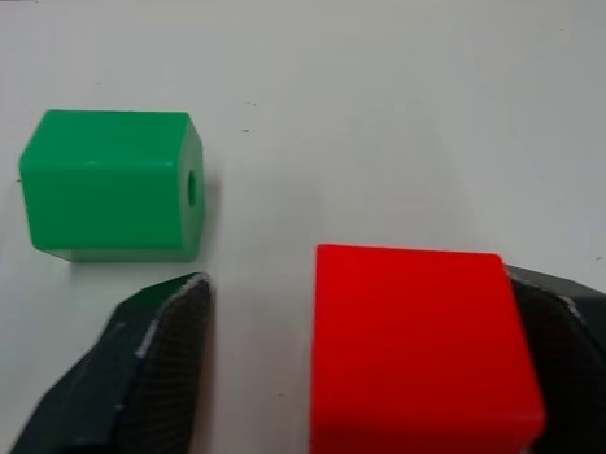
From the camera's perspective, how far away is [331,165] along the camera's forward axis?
0.457 ft

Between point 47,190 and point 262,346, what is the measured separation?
0.051 metres

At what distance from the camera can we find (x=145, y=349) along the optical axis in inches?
2.64

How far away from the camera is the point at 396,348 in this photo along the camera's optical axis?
2.80 inches

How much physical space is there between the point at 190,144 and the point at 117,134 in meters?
0.015

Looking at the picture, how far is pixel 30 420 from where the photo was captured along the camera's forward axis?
0.061 meters

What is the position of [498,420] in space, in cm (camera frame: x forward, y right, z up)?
(6.5, 2.5, -2.5)

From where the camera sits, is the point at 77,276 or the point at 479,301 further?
the point at 77,276

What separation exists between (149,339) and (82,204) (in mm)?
40

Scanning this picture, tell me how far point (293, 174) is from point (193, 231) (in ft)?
0.118

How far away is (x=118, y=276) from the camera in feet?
0.372

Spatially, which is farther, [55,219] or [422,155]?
[422,155]

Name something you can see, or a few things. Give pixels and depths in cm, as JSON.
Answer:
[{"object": "green plastic cube", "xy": [113, 183], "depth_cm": 9.5}, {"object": "small red plastic cube", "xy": [419, 361], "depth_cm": 7.0}]

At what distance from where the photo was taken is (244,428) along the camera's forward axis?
0.091 metres

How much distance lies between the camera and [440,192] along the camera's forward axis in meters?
0.134

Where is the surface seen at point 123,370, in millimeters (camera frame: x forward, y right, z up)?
(63, -23, -18)

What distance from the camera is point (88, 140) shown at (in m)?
0.099

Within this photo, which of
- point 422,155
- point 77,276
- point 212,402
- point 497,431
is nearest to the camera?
point 497,431
